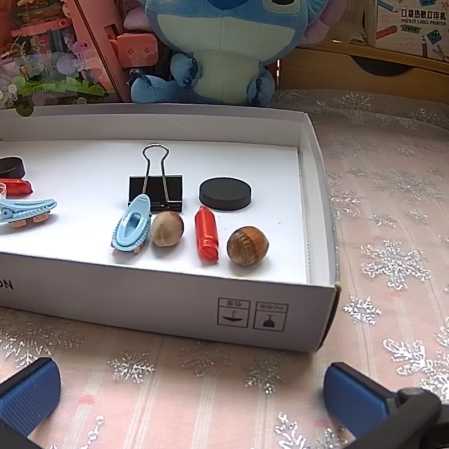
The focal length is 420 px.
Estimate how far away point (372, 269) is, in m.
0.210
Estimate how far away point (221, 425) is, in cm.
14.1
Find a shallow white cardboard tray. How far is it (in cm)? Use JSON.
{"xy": [89, 296], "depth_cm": 16.5}
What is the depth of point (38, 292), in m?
0.170
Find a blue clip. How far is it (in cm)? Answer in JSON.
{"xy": [131, 230], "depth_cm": 22.1}
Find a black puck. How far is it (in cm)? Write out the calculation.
Pixel: (224, 194)
Opposite edges: (199, 194), (251, 194)
Apparent size = 251 - 199 = 52 px
Physical size ≈ 3.2 cm
Depth = focal length · physical size / apparent size = 420 · 3.2 / 52 = 25.8 cm
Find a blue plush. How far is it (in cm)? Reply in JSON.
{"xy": [229, 17], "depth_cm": 30.2}
